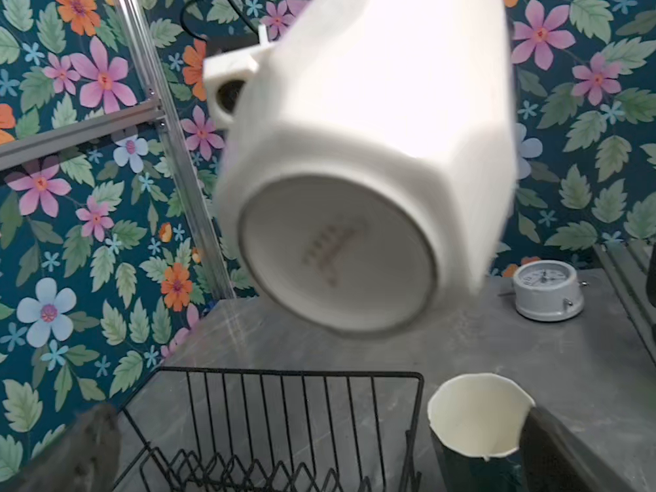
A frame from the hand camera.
### How much do the fingers need to go left or right to get in line with the white mug located at (366, 181) (mm)? No need to be exact. Digits only. Use signs: + is left.
-10

### How much do the fingers need to go left or right to get in line with the green mug located at (480, 405) (mm)? No need to be exact. Digits only. Positive means left.
-147

### Give the along-axis distance from the fingertip plane to the white mug located at (366, 181). (in mm) No need to be exact. Digits only.
13

### Can you tell how far the green mug located at (480, 405) is from the camera (mm)? No need to be exact. Digits only.
387

